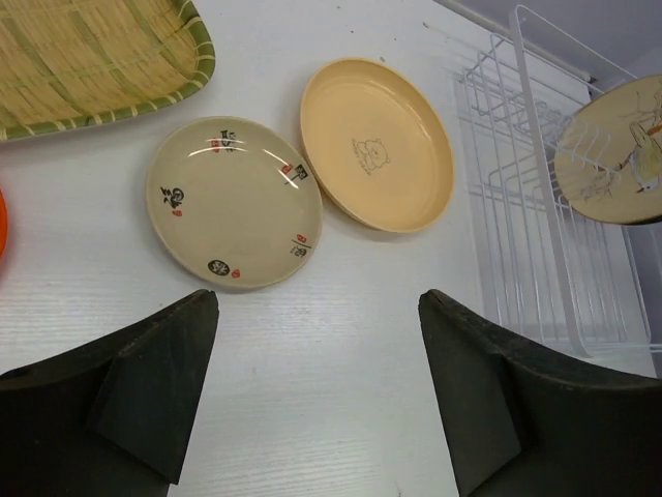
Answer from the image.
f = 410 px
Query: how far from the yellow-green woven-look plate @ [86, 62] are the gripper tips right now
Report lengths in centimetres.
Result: ~29.1 centimetres
